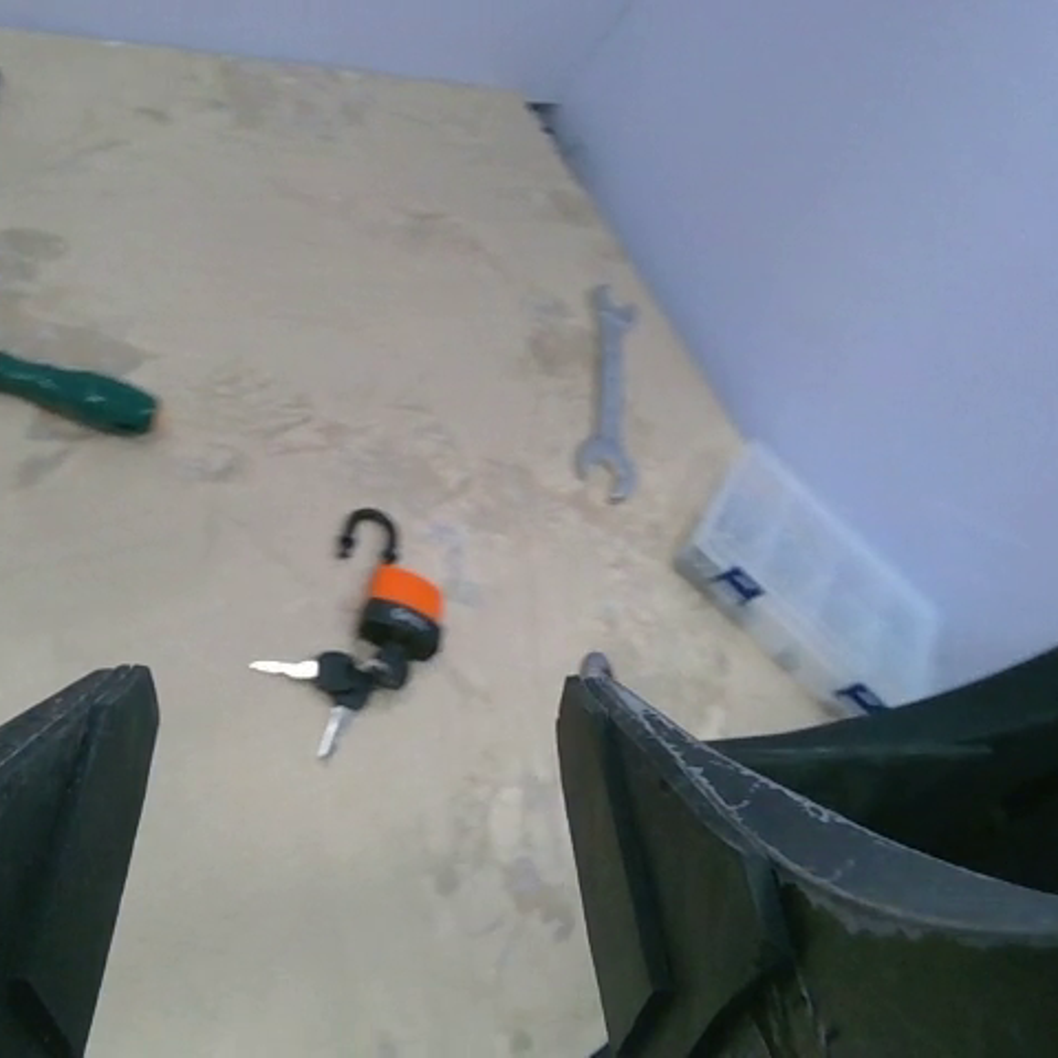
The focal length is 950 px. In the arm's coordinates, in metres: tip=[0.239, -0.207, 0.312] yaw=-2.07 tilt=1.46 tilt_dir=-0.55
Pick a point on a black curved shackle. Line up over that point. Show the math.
Black curved shackle: pixel (373, 516)
Where the gripper would land: (31, 991)
Offset right in the picture ~ 0.137 m
Offset up in the picture ~ 0.265 m
Picture right, in the arm's axes = (cos(yaw), sin(yaw)) = (cos(-2.07), sin(-2.07)) = (-0.479, -0.878)
Picture up, in the arm's axes = (-sin(yaw), cos(yaw)) = (0.878, -0.479)
Move = offset right * picture right + offset up * picture up = 0.137 * (-0.479, -0.878) + 0.265 * (0.878, -0.479) = (0.167, -0.247) m
Target = tip + move = (0.239, -0.207) + (0.167, -0.247) = (0.406, -0.454) m
Distance to move = sqrt(0.167**2 + (-0.247)**2) = 0.298 m
Already lined up (within 0.02 m)? 0.298 >= 0.02, so no
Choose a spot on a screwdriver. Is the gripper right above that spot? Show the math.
Screwdriver: pixel (89, 397)
Where the gripper would land: (31, 991)
Offset right in the picture ~ -0.035 m (measured in the arm's xy plane; from this camera angle, the point appears right of the landing spot)
Offset up in the picture ~ 0.270 m
Picture right, in the arm's axes = (cos(yaw), sin(yaw)) = (cos(-2.07), sin(-2.07)) = (-0.479, -0.878)
Picture up, in the arm's axes = (-sin(yaw), cos(yaw)) = (0.878, -0.479)
Move = offset right * picture right + offset up * picture up = -0.035 * (-0.479, -0.878) + 0.270 * (0.878, -0.479) = (0.254, -0.099) m
Target = tip + move = (0.239, -0.207) + (0.254, -0.099) = (0.493, -0.306) m
Distance to move = sqrt(0.254**2 + (-0.099)**2) = 0.273 m
Lined up (within 0.02 m)? 0.273 >= 0.02, so no
